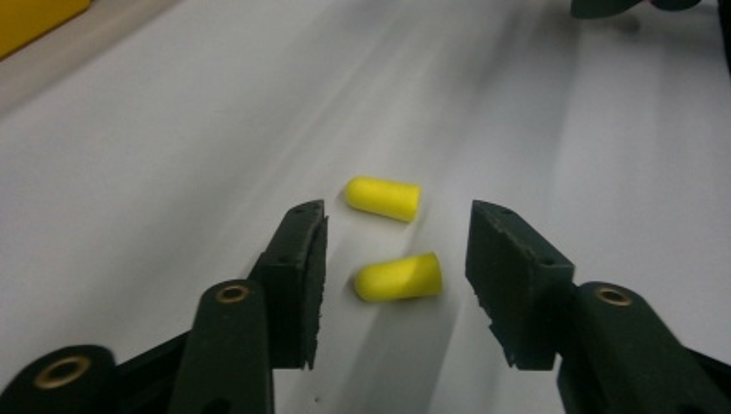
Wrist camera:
1. How far into the scene is the white table near (171, 173), counting from the camera (meters)? Format: JSON
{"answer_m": 0.13}
2. Which one is more in the foreground, the surface at (462, 299) or the surface at (83, 54)? Format: JSON
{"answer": "surface at (462, 299)"}
3. I'm checking: the surface at (37, 81) further than 0.3m from the camera? Format: JSON
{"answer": false}
4. Distance from camera: which is greater, the surface at (283, 56) or the surface at (330, 200)? Format: JSON
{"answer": "surface at (283, 56)"}
5. Work out how far the surface at (147, 321) is from the camera's viewpoint. Measure in meters. Format: JSON
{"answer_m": 0.10}
